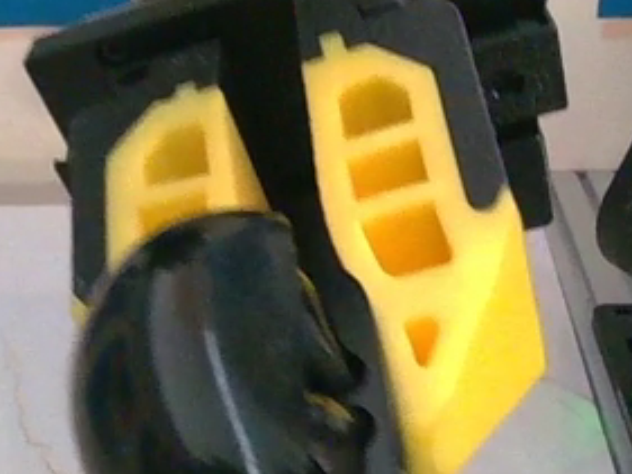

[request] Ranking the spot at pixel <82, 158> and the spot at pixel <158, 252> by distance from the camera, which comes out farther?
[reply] spot at pixel <82, 158>
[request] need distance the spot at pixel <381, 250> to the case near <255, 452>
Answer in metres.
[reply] 0.053
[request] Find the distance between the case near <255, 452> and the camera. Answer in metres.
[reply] 0.074
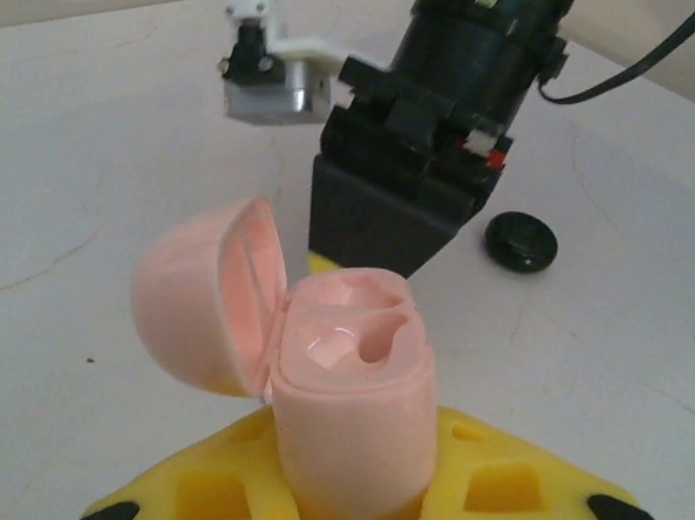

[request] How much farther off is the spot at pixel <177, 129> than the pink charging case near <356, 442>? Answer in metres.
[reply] 0.346
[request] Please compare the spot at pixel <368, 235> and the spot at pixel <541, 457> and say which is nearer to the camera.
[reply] spot at pixel <541, 457>
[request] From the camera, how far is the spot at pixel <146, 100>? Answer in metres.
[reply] 0.425
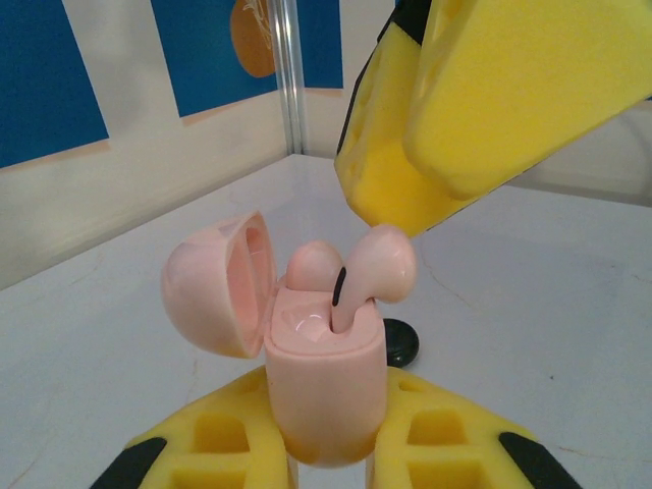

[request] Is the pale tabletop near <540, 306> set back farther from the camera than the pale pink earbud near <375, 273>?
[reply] yep
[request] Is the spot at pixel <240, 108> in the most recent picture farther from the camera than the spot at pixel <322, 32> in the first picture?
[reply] yep
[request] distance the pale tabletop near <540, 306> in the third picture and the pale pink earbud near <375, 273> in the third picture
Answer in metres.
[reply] 0.369
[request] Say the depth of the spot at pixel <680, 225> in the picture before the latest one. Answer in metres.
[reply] 0.432
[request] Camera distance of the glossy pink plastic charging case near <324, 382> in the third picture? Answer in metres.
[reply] 0.059
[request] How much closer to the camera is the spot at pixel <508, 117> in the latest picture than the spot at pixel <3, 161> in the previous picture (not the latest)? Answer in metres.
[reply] 0.290
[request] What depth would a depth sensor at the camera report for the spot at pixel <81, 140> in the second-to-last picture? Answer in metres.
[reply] 0.378
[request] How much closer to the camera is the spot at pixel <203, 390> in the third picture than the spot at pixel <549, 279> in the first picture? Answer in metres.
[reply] 0.240
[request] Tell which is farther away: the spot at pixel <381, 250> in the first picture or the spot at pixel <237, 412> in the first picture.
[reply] spot at pixel <381, 250> in the first picture
